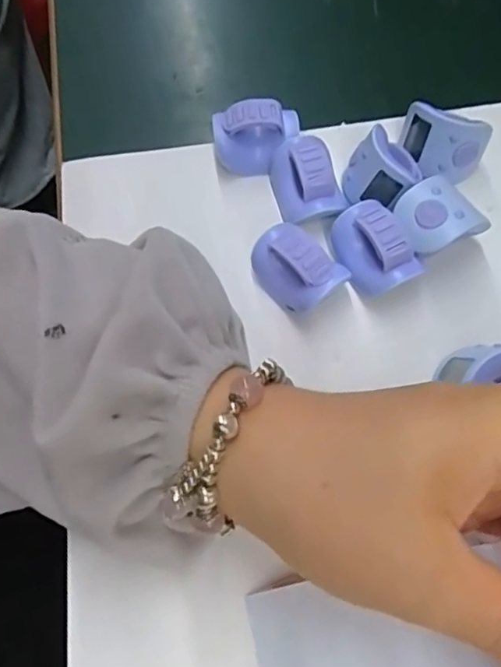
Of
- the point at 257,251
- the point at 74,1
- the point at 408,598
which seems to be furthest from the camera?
the point at 74,1

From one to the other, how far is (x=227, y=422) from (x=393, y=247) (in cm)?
11.3

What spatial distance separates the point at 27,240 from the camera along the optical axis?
0.202 metres

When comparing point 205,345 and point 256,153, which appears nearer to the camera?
point 205,345

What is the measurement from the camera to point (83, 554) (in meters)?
0.215

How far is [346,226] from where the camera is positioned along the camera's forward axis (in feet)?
0.823

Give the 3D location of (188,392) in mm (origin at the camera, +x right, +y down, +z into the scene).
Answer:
(-19, 18, 177)

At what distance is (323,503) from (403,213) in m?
0.139

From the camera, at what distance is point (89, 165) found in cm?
29.6

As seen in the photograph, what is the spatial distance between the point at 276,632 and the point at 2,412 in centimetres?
12.1

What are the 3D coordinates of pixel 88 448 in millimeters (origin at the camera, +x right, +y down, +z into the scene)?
(-46, 33, 169)

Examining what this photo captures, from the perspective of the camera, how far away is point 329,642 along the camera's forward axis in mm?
203

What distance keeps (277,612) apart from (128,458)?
0.083 m

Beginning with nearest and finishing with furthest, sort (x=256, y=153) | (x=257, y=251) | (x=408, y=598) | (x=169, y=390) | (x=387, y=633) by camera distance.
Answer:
(x=408, y=598) → (x=169, y=390) → (x=387, y=633) → (x=257, y=251) → (x=256, y=153)

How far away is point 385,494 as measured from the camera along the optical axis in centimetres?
15.3

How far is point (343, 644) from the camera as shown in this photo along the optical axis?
20.2cm

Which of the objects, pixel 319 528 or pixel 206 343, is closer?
pixel 319 528

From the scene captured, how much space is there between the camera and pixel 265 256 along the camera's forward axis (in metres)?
0.251

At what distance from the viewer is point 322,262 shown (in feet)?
0.780

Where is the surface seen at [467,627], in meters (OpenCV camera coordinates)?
(0.057, 0.077, 0.157)

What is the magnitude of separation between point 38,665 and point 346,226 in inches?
10.24

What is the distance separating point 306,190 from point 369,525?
15.3 centimetres

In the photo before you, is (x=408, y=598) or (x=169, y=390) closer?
(x=408, y=598)
